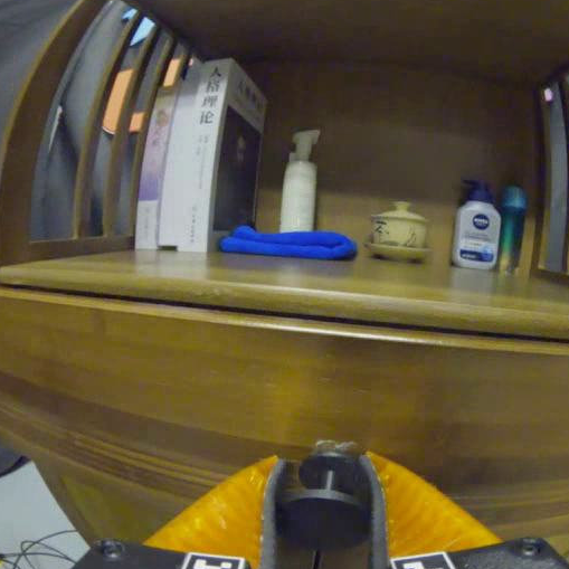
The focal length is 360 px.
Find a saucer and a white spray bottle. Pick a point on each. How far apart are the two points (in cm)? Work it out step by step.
Saucer: pixel (400, 255), depth ≈ 42.1 cm
White spray bottle: pixel (300, 182), depth ≈ 44.2 cm
Offset in the image plane ≈ 17.1 cm
Depth offset = 44.2 - 42.1 = 2.1 cm
Straight-line distance = √(offset in the image plane² + depth offset²) = √(17.1² + 2.1²) = 17.2 cm
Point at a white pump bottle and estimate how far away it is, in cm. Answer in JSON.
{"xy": [476, 227], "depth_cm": 43.7}
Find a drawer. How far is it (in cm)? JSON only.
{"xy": [296, 394], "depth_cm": 14.8}
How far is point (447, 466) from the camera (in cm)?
14.8
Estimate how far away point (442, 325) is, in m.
0.152
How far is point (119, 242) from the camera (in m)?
0.346
